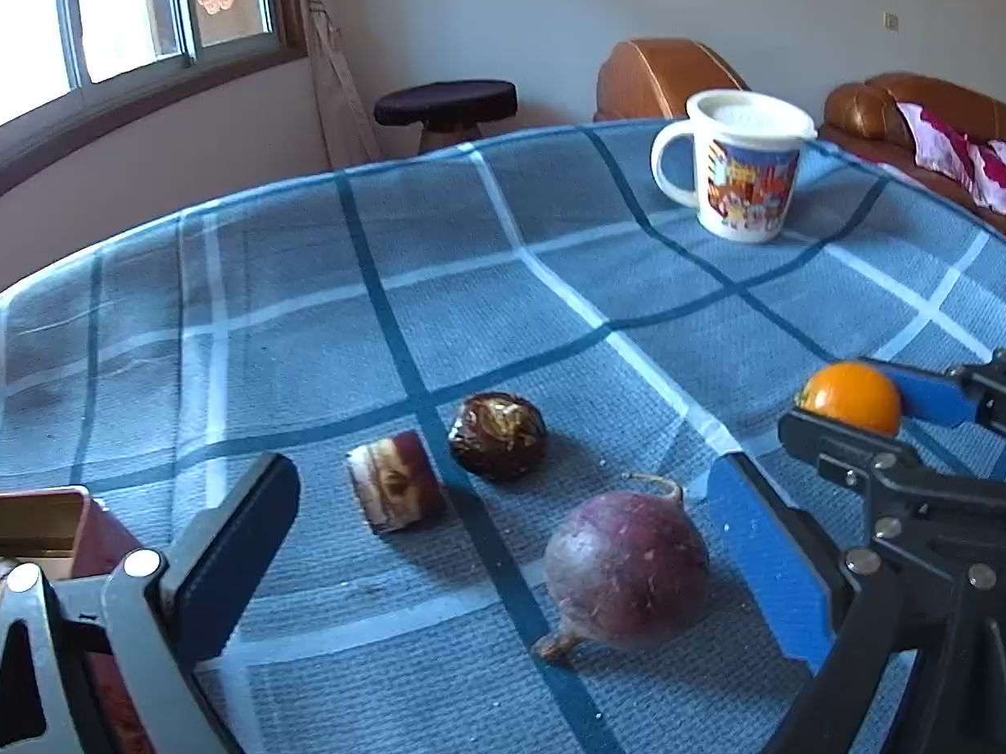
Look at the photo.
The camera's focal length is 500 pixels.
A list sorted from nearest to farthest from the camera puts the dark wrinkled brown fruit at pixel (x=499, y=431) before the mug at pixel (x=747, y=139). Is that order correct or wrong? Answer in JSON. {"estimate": "correct"}
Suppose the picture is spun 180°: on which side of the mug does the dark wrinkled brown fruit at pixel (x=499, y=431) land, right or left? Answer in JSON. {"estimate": "right"}
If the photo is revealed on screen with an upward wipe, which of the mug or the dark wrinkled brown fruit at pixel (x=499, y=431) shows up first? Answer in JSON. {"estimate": "the dark wrinkled brown fruit"}
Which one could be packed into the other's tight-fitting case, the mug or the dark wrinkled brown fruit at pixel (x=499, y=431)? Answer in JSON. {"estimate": "the dark wrinkled brown fruit"}
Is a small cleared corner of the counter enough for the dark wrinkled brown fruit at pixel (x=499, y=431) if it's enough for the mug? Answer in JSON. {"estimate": "yes"}
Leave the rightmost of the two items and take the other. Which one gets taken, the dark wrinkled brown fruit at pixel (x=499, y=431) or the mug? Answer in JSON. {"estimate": "the dark wrinkled brown fruit"}
